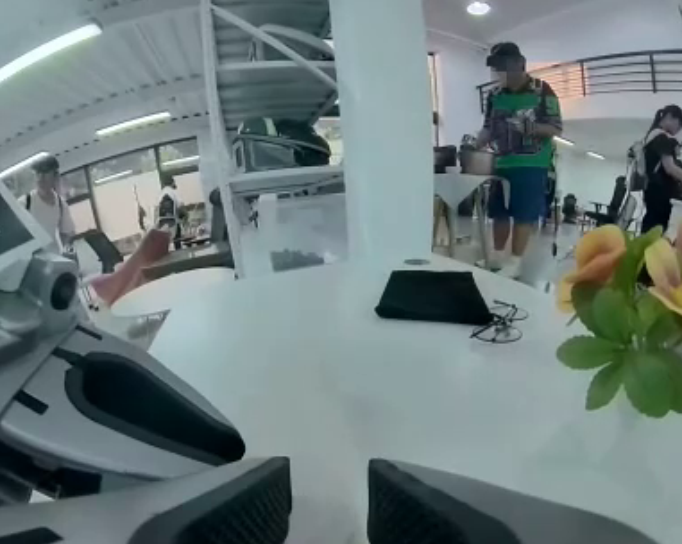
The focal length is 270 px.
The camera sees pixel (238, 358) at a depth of 267 millimetres.
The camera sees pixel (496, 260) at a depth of 1963 millimetres.
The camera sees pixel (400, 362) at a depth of 243 millimetres.
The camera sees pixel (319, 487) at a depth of 123 millimetres.
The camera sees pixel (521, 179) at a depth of 1620 millimetres.
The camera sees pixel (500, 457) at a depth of 132 millimetres.
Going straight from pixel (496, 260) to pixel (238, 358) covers 2146 millimetres.
